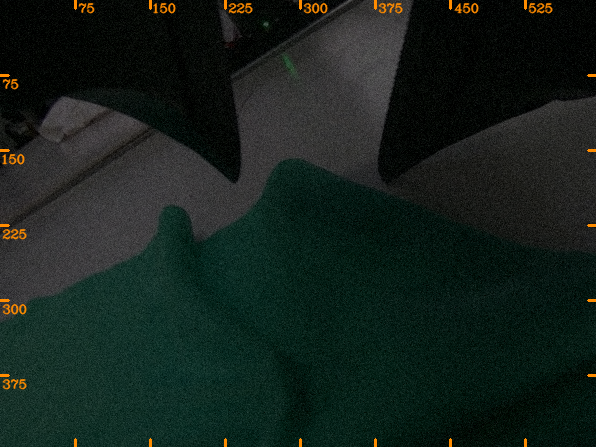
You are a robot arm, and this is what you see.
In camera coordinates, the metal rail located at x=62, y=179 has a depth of 43.8 cm.
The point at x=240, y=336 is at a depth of 12.2 cm.
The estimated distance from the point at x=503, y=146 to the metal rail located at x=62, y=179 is 47.1 cm.
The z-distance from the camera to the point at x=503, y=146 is 12.5 cm.
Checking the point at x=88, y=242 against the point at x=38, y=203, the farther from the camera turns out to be the point at x=38, y=203.
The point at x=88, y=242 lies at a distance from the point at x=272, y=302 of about 20.6 cm.
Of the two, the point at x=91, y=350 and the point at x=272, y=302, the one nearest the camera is the point at x=272, y=302.
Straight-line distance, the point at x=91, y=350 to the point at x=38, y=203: 34.6 cm.
